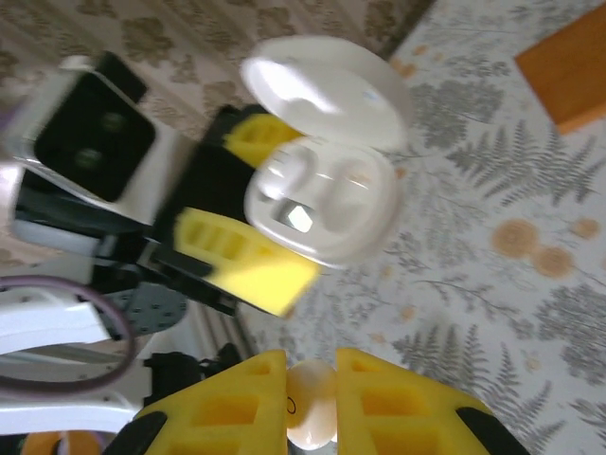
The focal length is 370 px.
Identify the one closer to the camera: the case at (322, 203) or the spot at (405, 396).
spot at (405, 396)
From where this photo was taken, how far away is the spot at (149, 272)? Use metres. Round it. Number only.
0.26
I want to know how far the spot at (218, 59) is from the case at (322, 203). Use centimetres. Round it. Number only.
54
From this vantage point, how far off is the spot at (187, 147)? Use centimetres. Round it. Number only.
20
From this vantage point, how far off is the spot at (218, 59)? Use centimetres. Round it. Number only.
57
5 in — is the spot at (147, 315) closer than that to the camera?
nope
